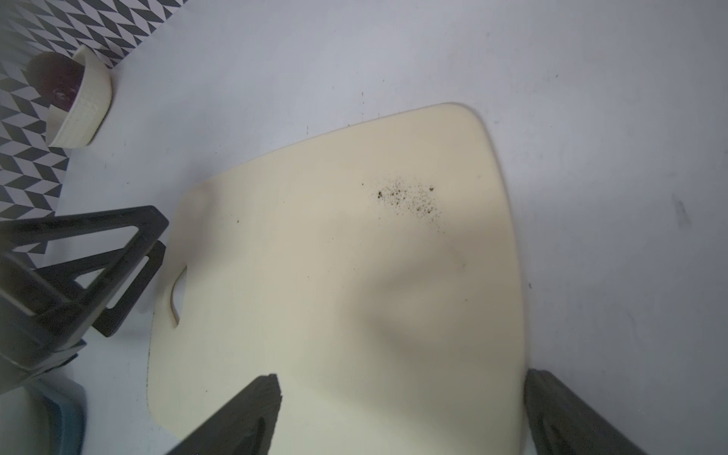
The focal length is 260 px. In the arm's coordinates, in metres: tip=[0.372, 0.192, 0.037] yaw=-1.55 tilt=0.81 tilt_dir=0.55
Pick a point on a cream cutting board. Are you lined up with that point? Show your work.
Cream cutting board: pixel (345, 247)
Spot straight below the gripper: (402, 363)
Offset right in the picture ~ -0.034 m
Offset up in the picture ~ 0.052 m
Picture right, in the arm's axes = (cos(yaw), sin(yaw)) = (cos(-1.55), sin(-1.55)) = (0.021, -1.000)
Picture up, in the arm's axes = (-sin(yaw), cos(yaw)) = (1.000, 0.021)
Move = offset right * picture right + offset up * picture up = -0.034 * (0.021, -1.000) + 0.052 * (1.000, 0.021) = (0.051, 0.035) m
Goal = tip + move = (0.372, 0.192) + (0.051, 0.035) = (0.423, 0.227) m
Distance to move = sqrt(0.051**2 + 0.035**2) = 0.062 m
Lined up (within 0.02 m)? 0.062 >= 0.02, so no
